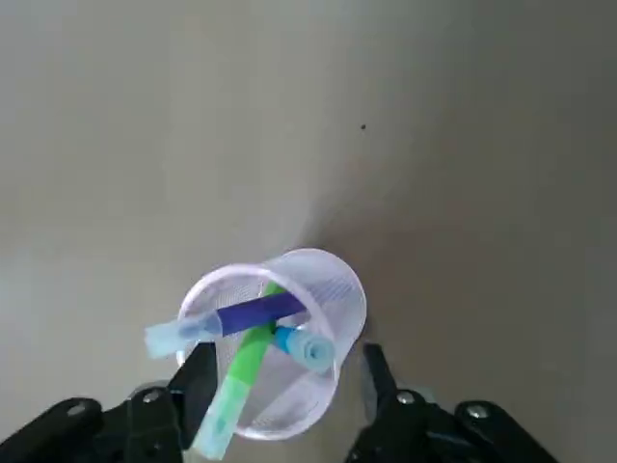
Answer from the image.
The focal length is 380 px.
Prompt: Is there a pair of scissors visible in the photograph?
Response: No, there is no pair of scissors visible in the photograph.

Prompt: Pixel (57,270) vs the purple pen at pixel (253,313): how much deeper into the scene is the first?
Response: About 14.4 cm

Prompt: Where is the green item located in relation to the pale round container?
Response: The green item is partly inside the container, protruding from its opening.

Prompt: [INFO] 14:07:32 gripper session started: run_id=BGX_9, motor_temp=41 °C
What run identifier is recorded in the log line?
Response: The identifier is BGX_9.

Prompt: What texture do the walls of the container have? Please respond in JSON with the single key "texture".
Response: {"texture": "mesh"}

